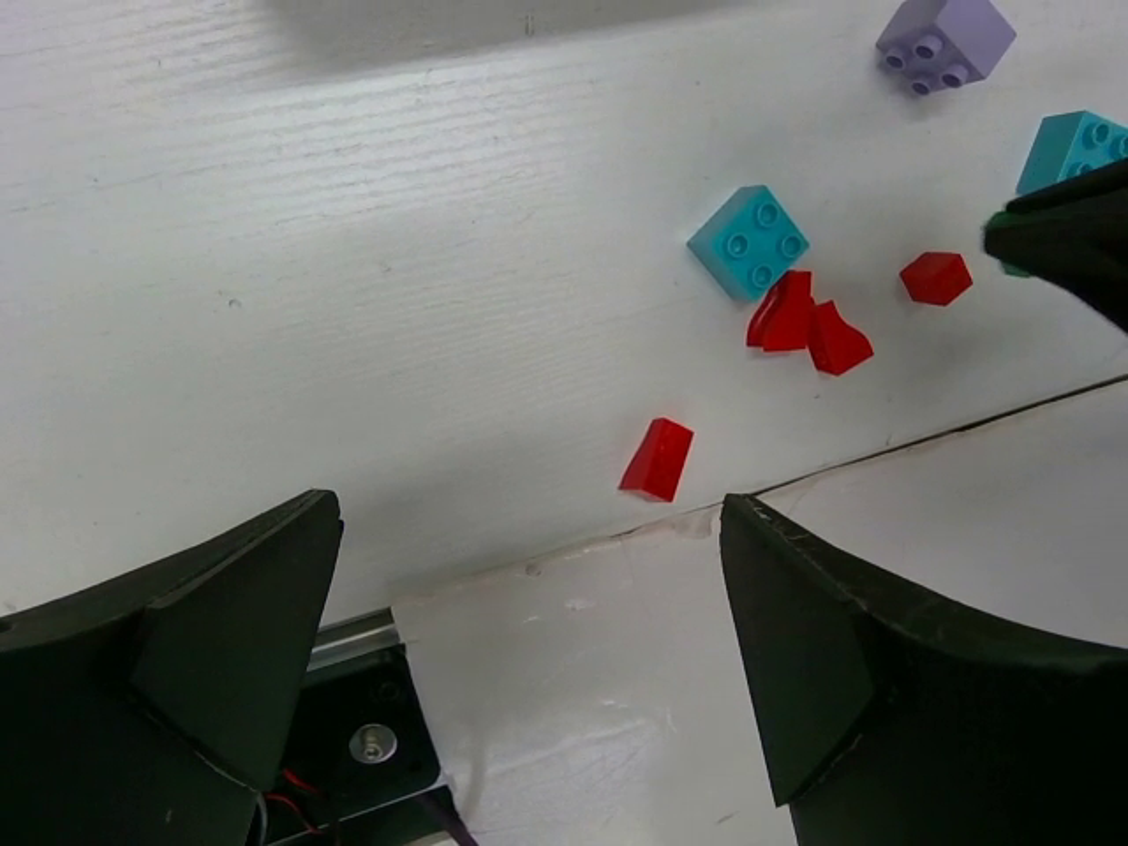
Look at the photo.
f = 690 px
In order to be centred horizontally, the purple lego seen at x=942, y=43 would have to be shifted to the left.
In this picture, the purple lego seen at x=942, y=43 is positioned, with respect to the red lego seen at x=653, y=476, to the right.
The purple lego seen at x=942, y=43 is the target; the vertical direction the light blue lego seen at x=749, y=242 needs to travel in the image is up.
